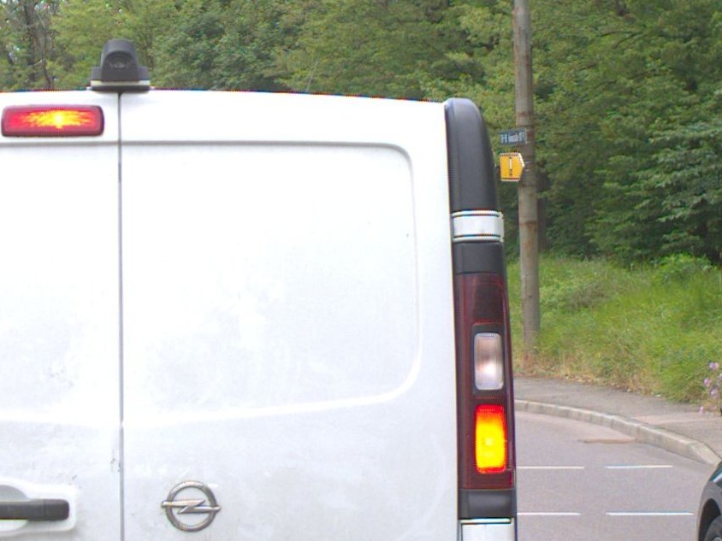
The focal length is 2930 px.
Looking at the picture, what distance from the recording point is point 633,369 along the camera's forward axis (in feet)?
109

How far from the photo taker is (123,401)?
6515 millimetres

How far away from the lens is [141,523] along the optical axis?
21.4 ft

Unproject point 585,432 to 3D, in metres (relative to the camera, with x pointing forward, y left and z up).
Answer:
(27.07, -2.06, -1.49)

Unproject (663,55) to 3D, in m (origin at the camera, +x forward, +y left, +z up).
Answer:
(44.18, -4.51, 3.19)

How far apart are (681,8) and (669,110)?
2135 mm

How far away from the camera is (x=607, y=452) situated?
80.6 ft

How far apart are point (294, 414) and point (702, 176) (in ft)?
119

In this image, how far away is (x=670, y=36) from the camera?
146 ft

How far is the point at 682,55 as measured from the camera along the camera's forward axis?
4415cm

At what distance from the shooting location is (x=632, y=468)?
2237 cm

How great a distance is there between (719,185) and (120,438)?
37.5 metres

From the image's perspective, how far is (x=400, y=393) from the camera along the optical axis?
6.61 meters

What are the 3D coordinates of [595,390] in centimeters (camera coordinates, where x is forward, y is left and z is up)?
(3311, -264, -133)

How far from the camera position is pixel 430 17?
227ft
